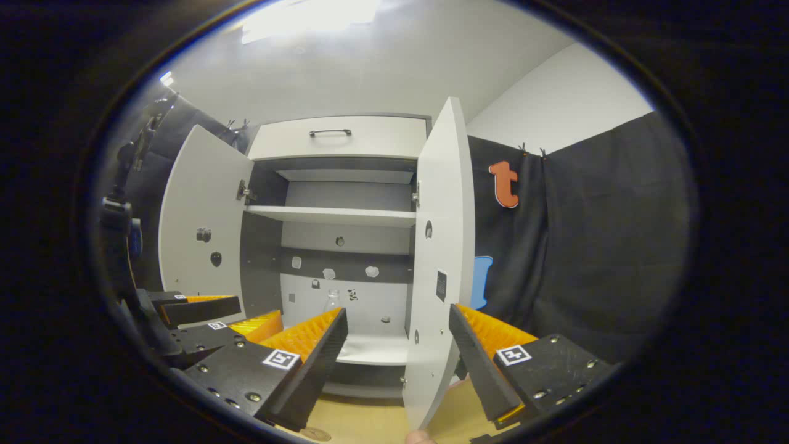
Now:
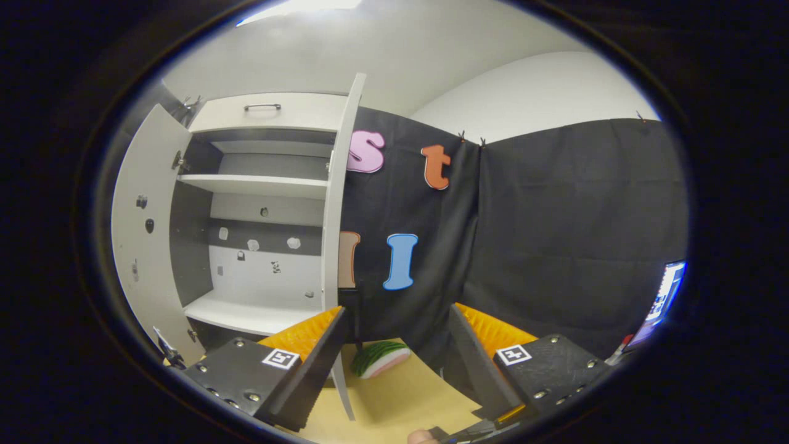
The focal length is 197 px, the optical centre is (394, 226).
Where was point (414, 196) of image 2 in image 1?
[486, 216]
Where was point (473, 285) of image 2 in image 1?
[543, 301]
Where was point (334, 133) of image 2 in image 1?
[414, 160]
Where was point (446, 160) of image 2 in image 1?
[513, 176]
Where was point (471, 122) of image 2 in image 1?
[526, 132]
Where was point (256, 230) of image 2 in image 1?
[332, 259]
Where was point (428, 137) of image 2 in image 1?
[491, 153]
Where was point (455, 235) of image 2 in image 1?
[528, 254]
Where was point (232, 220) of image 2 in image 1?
[306, 249]
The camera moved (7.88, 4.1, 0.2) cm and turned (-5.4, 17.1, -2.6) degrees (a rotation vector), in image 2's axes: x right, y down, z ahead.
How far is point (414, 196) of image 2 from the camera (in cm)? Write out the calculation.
In image 1: (486, 216)
Lens distortion: small
Corrected for the turn = (486, 216) rotated by (5.4, -17.1, 2.6) degrees = (423, 201)
Shift in x = 423 - 414 = 9 px, too small to triangulate
Depth ≈ 92.9 cm
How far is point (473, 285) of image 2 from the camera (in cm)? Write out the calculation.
In image 1: (543, 301)
Lens distortion: too large to triangulate
Depth ≈ 100.7 cm
